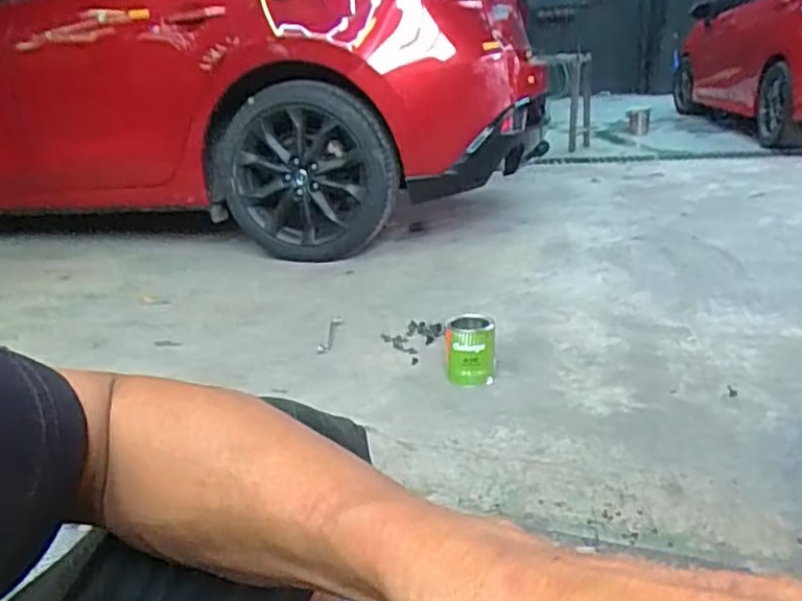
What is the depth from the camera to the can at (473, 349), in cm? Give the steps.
Opposite edges: (470, 313), (470, 386)
Real span across the view: about 15.7 cm
Apparent span = 386 - 313 = 73 px
Focal length: about 690 px
Distance = focal length * real span / apparent span = 690 * 15.7 / 73 = 148.4 cm
